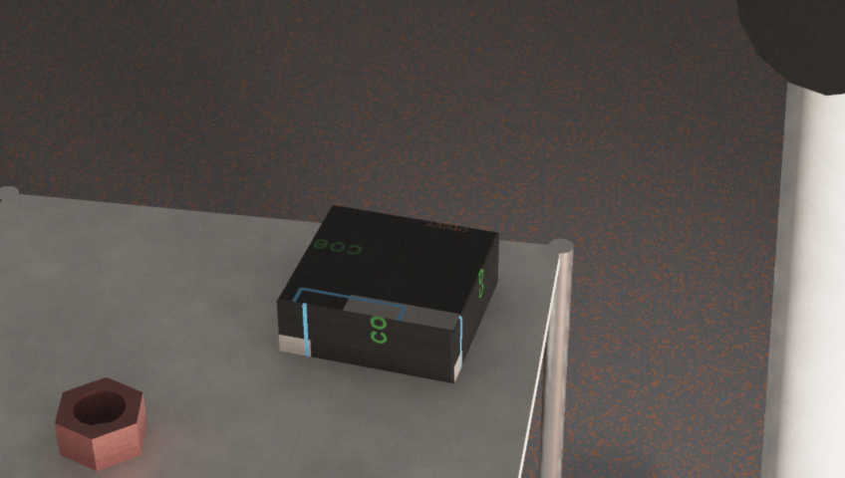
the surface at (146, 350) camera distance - 772 mm
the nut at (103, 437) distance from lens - 704 mm
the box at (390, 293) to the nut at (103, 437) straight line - 133 mm
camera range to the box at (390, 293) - 757 mm
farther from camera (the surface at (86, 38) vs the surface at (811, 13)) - The surface at (86, 38)
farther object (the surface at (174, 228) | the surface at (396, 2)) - The surface at (396, 2)
